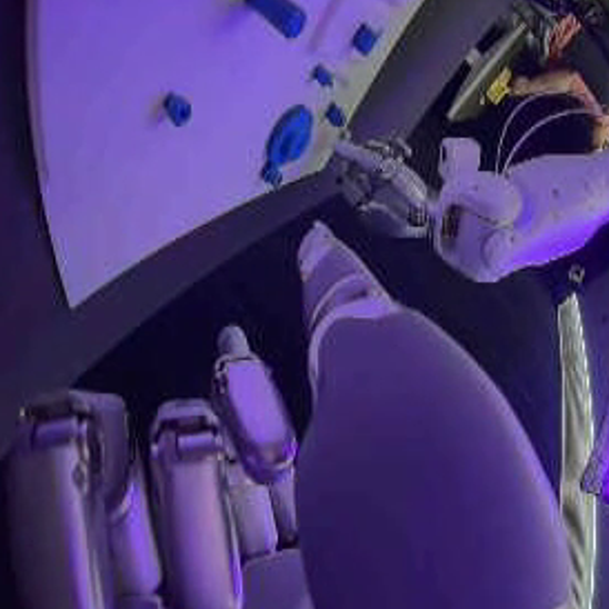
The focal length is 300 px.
What's the z-distance of the spot at pixel column 218, row 105 from the camera, in cm?
20.4 cm
Distance of the spot at pixel column 283, row 121 from the lens, in cm?
28.8 cm
Need the closer of the spot at pixel column 256, row 76 and the spot at pixel column 350, row 83 to the camera.
The spot at pixel column 256, row 76
